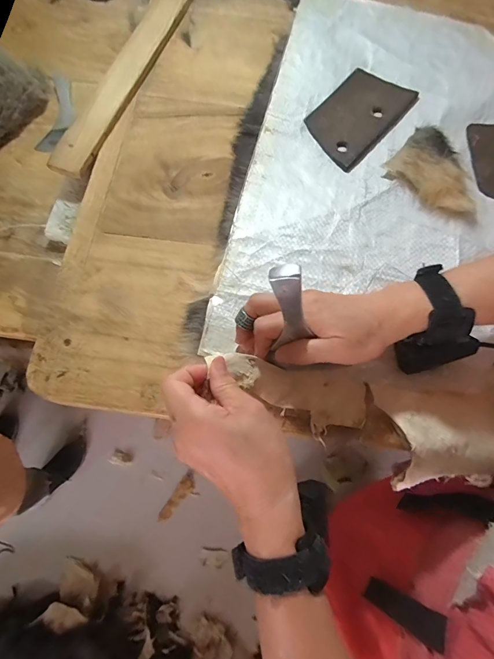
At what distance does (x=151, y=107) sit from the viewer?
49.3 centimetres

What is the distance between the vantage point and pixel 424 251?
1.363 ft

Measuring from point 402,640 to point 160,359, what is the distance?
418mm

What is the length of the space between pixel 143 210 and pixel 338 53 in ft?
1.20

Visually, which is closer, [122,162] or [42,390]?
[42,390]

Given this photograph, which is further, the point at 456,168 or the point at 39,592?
the point at 39,592

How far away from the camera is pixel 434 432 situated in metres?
0.35

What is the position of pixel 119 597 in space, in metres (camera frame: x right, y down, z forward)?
(-0.400, 0.839, 1.142)

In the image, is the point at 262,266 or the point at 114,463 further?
the point at 114,463

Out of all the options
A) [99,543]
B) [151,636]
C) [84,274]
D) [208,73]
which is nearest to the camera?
[84,274]

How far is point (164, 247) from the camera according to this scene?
42.4cm

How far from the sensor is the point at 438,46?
0.53 meters

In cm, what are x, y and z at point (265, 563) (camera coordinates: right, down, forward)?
(1.3, 15.9, 24.7)

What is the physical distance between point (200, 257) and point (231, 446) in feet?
0.78

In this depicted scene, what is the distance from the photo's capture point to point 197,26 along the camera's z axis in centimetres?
54.5

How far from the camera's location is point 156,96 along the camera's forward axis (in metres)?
0.50

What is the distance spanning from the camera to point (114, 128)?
0.48 meters

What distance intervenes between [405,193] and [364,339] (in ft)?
0.78

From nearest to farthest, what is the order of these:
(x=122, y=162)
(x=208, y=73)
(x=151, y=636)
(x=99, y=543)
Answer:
(x=122, y=162) < (x=208, y=73) < (x=151, y=636) < (x=99, y=543)

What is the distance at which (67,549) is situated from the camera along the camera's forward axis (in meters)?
1.19

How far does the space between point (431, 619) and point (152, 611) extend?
3.575 feet

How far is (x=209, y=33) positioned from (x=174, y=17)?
0.188 ft

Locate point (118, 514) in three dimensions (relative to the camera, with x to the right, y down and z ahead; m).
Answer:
(-0.451, 0.651, 1.282)
